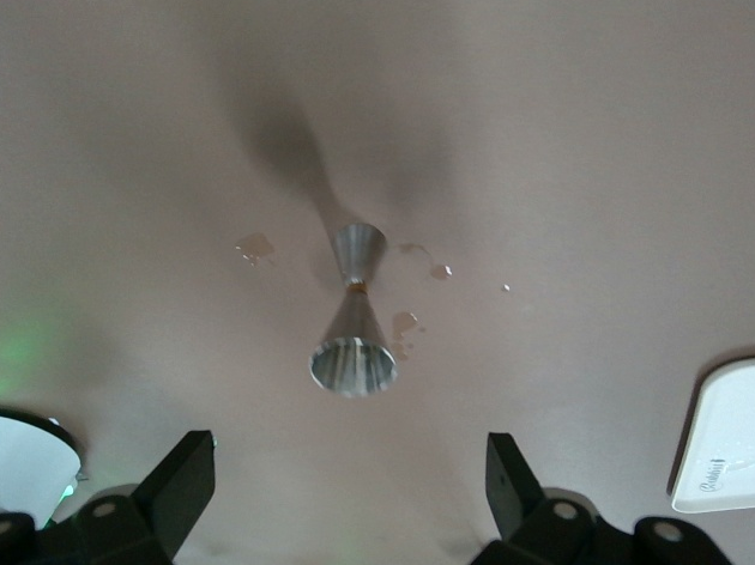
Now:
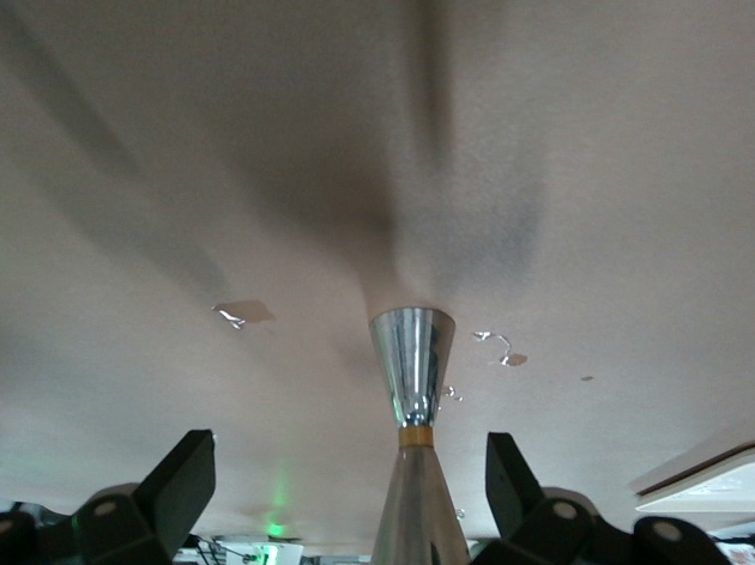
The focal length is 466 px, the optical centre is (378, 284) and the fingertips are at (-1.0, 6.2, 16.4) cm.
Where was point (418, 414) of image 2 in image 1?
[357, 279]
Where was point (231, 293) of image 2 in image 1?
[241, 229]
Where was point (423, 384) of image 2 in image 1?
[361, 263]
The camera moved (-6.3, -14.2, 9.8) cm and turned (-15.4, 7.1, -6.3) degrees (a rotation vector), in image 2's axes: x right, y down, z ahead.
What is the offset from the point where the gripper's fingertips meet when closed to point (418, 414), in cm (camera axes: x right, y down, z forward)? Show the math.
Match in image 1: (357, 279)
Lens distortion: small
With the camera's turn undone = (357, 279) rotated by (15.4, -7.1, 6.3) degrees = (304, 144)
Shift in y = 144 − 414 = -270 px
Pixels from centre = 144 − 284 = -140 px
Depth = (focal length × move down − pixels from centre × move ahead) / shift = (466 × (-14.2) − (-140) × 9.8) / (-270) = (-6617.2 − (-1372)) / (-270) = -5245.2 / (-270) = 19.4 cm
Right of the camera = (x − centre x) × depth / focal length = (418 − 378) × 19.4 / 466 = 1.7 cm
Down from the camera = (y − centre y) × depth / focal length = (414 − 284) × 19.4 / 466 = 5.4 cm
From the fingertips = (right, down, depth) − fingertips = (1.7, 5.4, 19.4) − (-1.0, 6.2, 16.4) = (2.7, -0.8, 3.0) cm
Between the fingers? no
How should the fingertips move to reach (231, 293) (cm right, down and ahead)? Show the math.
Match in image 1: (241, 229)
Lens distortion: small
With the camera's turn undone = (241, 229) rotated by (15.4, -7.1, 6.3) degrees = (177, 68)
Shift in y = 68 − 293 = -225 px
Pixels from centre = 68 − 284 = -216 px
Depth = (focal length × move down − pixels from centre × move ahead) / shift = (466 × (-14.2) − (-216) × 9.8) / (-225) = (-6617.2 − (-2116.8)) / (-225) = -4500.4 / (-225) = 20.0 cm
Right of the camera = (x − centre x) × depth / focal length = (231 − 378) × 20.0 / 466 = -6.3 cm
Down from the camera = (y − centre y) × depth / focal length = (293 − 284) × 20.0 / 466 = 0.4 cm
From the fingertips = (right, down, depth) − fingertips = (-6.3, 0.4, 20.0) − (-1.0, 6.2, 16.4) = (-5.3, -5.8, 3.6) cm
Between the fingers? no
